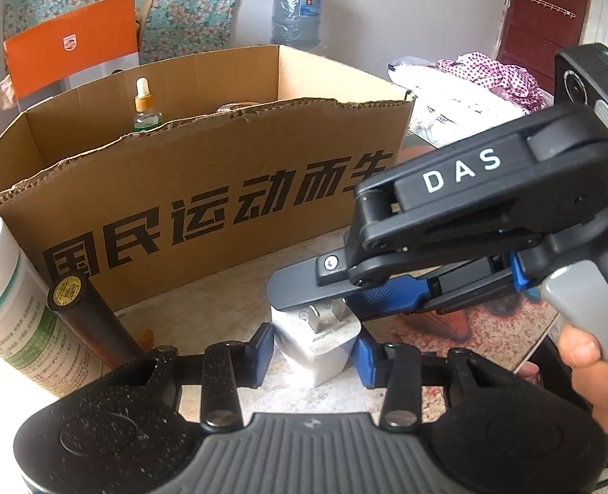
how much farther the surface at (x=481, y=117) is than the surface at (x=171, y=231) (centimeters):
27
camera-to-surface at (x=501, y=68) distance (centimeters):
42
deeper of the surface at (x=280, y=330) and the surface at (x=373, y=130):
surface at (x=373, y=130)
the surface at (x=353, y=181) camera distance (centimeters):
21
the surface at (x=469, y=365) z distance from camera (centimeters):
8
